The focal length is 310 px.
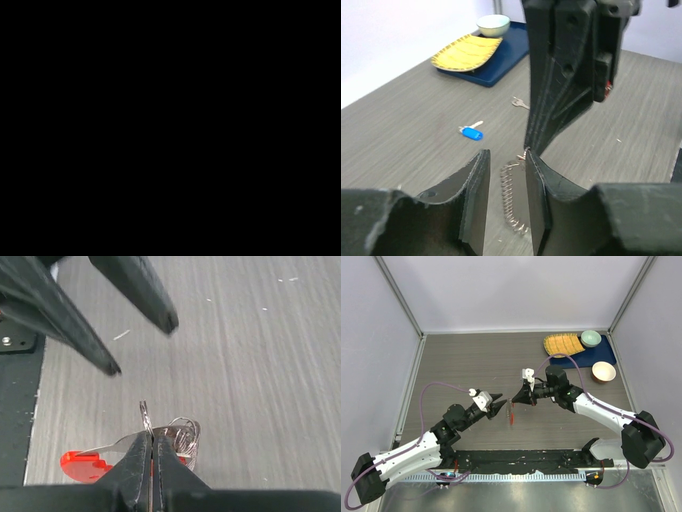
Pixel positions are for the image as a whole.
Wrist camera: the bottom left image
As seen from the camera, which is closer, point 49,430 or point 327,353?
point 49,430

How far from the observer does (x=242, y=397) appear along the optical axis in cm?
34.9

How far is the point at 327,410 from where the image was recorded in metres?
0.336

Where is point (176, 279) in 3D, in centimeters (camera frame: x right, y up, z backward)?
(0.8, 14.5, -44.1)

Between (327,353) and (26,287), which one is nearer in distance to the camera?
(26,287)

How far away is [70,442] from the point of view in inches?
13.09

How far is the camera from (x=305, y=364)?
1.200 feet

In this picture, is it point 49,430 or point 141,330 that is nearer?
point 49,430

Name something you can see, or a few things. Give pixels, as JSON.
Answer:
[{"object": "red fob", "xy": [84, 465]}, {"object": "keyring", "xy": [143, 413]}, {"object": "silvery coil", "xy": [184, 437]}]

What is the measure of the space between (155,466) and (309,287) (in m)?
0.403

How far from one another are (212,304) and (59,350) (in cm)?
20.7

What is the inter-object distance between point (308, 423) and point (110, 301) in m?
0.293

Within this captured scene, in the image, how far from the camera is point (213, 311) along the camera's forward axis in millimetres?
410

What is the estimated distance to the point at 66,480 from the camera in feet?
1.025

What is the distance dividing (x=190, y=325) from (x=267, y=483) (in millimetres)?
212

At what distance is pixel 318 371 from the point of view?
0.360 metres

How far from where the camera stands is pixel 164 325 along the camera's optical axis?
136 millimetres

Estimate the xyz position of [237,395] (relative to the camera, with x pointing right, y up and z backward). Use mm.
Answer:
(75, -13, -351)
